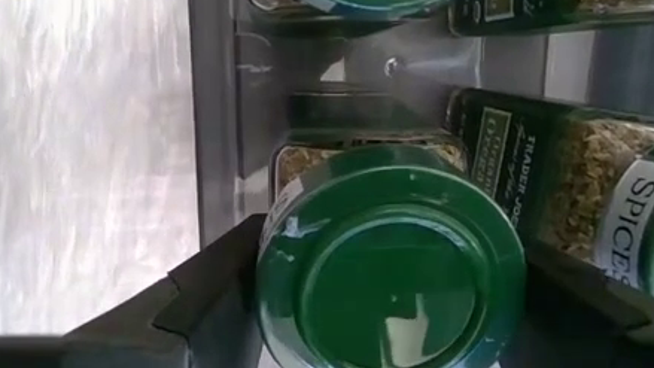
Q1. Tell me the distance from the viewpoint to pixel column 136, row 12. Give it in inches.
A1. 6.5 in

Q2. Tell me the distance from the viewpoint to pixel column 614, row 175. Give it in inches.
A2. 3.9 in

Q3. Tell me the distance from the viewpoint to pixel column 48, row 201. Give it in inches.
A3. 7.0 in

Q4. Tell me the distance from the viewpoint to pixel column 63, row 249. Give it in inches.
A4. 7.2 in

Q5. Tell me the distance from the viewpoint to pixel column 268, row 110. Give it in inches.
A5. 7.1 in

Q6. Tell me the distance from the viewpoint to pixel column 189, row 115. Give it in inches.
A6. 7.0 in

